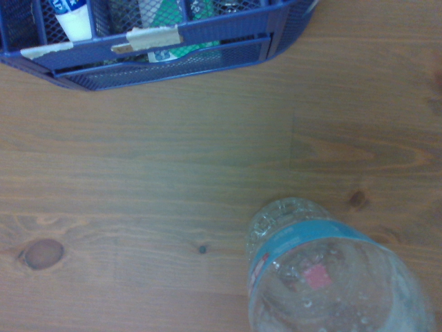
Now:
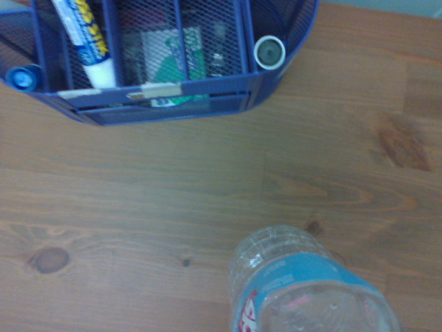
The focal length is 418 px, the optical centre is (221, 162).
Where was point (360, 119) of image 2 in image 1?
[413, 61]
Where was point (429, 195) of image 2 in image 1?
out of view
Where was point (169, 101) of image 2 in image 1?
[170, 54]
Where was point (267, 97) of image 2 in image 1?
[293, 40]
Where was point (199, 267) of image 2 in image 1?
[219, 254]
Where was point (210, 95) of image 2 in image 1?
[220, 41]
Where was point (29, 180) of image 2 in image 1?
[9, 160]
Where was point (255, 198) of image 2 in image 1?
[282, 168]
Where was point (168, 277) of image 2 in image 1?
[182, 266]
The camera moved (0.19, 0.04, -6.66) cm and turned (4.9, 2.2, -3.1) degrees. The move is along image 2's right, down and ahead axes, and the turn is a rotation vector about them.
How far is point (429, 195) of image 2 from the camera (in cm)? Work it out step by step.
In image 1: out of view, so can't triangulate
Depth by eye ≈ 36.7 cm
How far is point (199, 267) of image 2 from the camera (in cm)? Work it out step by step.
In image 1: (219, 254)
Lens distortion: small
With the camera's turn undone = (219, 254) rotated by (-4.9, -2.2, 3.1) degrees = (197, 292)
Shift in y = 292 − 267 = 25 px
Pixels from centre = 292 − 162 = 130 px
Depth = (focal length × move down − pixels from centre × move ahead) ÷ shift = (418 × 0.04 − 130 × (-6.66)) ÷ 25 = (16.72 − (-865.8)) ÷ 25 = 882.52 ÷ 25 = 35.3 cm
